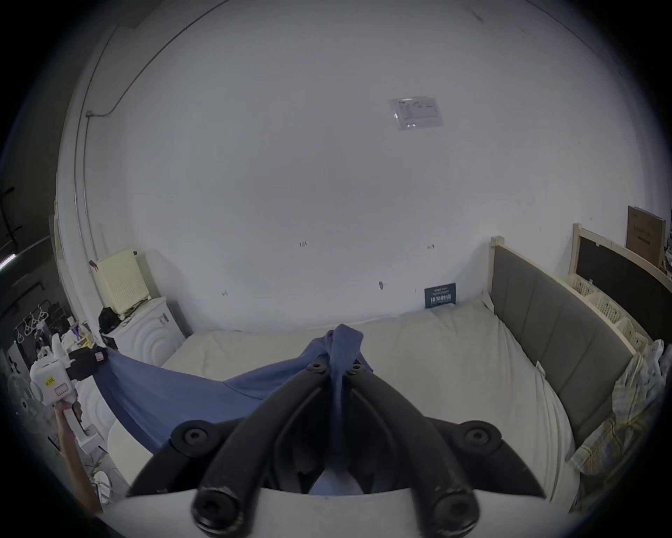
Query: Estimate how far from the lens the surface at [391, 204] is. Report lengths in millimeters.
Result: Depth: 834 mm.
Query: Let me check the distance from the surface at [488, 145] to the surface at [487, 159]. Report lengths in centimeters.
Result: Roughly 7.8 cm.
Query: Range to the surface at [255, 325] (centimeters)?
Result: Its depth is about 121.7 cm.
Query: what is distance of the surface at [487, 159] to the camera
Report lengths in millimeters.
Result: The camera is 662 mm from the surface at [487, 159].
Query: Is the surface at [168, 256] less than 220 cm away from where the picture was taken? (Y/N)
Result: Y
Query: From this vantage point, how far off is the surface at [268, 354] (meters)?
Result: The depth is 0.910 m.
